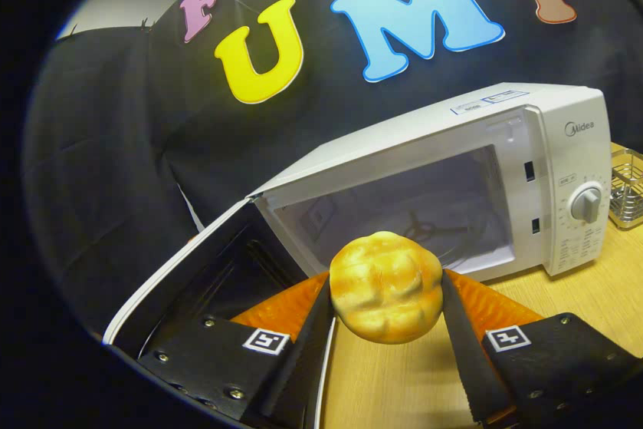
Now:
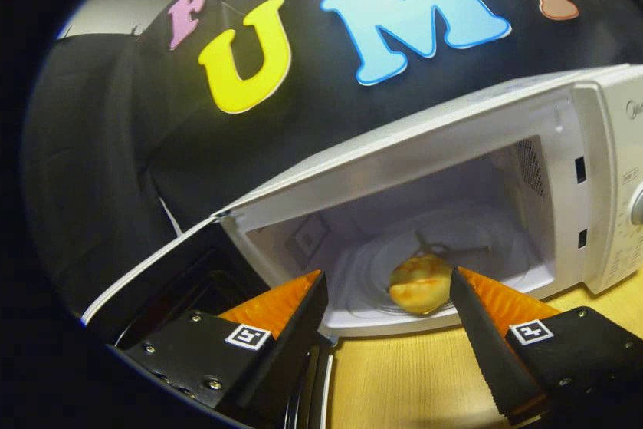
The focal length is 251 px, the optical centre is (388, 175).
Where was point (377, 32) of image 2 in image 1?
[382, 34]
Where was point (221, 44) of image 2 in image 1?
[236, 40]
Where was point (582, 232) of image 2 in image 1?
[535, 220]
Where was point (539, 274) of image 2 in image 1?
[504, 253]
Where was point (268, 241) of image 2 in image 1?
[289, 217]
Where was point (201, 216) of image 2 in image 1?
[224, 197]
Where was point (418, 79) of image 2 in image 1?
[418, 78]
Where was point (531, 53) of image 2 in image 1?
[525, 56]
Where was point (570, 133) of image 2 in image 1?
[520, 144]
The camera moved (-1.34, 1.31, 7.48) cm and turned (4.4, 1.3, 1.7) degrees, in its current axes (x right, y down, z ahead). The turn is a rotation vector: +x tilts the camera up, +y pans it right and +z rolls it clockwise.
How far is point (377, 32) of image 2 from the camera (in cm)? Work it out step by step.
Same point in image 1: (382, 34)
Lens distortion: too large to triangulate
Estimated depth ≈ 45.8 cm
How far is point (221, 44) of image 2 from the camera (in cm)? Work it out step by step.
Same point in image 1: (236, 40)
Lens distortion: too large to triangulate
Estimated depth ≈ 49.4 cm
